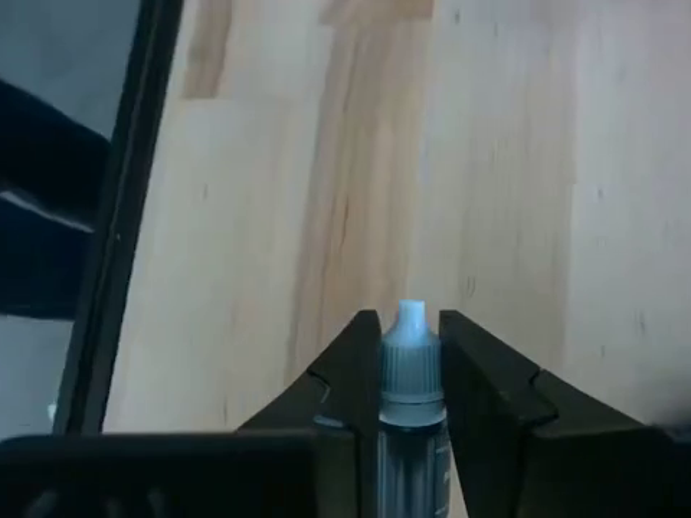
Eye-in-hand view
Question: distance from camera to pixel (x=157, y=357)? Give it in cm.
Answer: Approximately 16.0 cm.

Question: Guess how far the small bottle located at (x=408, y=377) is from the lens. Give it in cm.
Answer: Around 9.5 cm.

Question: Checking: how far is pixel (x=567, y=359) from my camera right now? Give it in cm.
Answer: Around 12.0 cm.

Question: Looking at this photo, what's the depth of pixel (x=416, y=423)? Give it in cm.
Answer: Close to 9.4 cm.

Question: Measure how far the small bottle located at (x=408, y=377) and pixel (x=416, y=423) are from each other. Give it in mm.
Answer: approx 9 mm

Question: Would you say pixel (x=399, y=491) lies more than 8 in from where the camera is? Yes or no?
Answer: no

